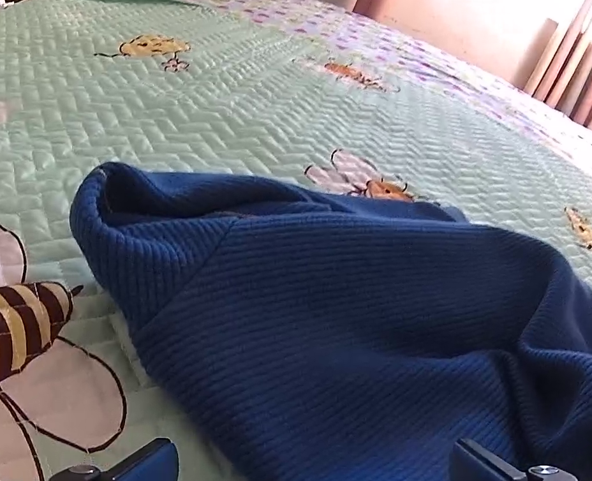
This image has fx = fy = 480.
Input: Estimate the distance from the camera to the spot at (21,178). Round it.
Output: 27 cm
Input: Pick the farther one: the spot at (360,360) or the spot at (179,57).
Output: the spot at (179,57)
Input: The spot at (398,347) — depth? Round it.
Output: 21 cm
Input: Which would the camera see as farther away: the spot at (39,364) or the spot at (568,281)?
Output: the spot at (568,281)
